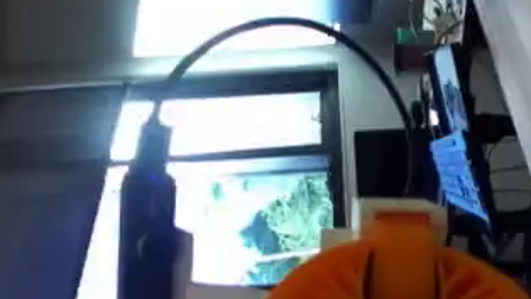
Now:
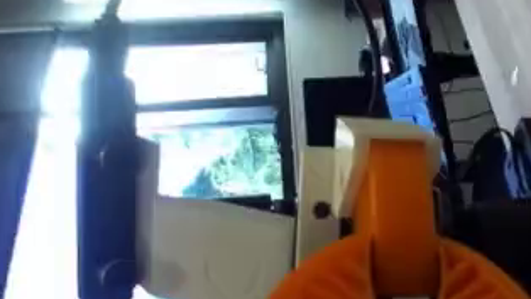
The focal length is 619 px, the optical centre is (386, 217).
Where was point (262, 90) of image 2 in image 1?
[316, 139]
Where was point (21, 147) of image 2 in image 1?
[88, 195]
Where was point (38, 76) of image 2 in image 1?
[107, 128]
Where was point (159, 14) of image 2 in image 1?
[220, 66]
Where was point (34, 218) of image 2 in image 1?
[97, 263]
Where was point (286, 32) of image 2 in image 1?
[340, 85]
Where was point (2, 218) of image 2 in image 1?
[67, 263]
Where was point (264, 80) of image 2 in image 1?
[318, 129]
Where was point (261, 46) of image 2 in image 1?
[316, 96]
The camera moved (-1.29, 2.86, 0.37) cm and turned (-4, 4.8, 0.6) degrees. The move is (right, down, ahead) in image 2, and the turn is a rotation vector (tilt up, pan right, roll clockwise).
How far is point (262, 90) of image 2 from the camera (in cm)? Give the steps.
Same point in image 1: (316, 139)
Lens distortion: small
Corrected for the turn = (316, 139) rotated by (4, -4.8, -0.6) degrees = (261, 94)
Parallax in y = 94 - 90 = 4 px, too small to triangulate
Depth ≈ 344.2 cm
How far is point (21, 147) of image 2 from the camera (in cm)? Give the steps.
Same point in image 1: (88, 195)
Lens distortion: small
Corrected for the turn = (88, 195) rotated by (4, -4.8, -0.6) degrees = (19, 153)
Parallax in y = 153 - 147 = 6 px, too small to triangulate
Depth ≈ 274.2 cm
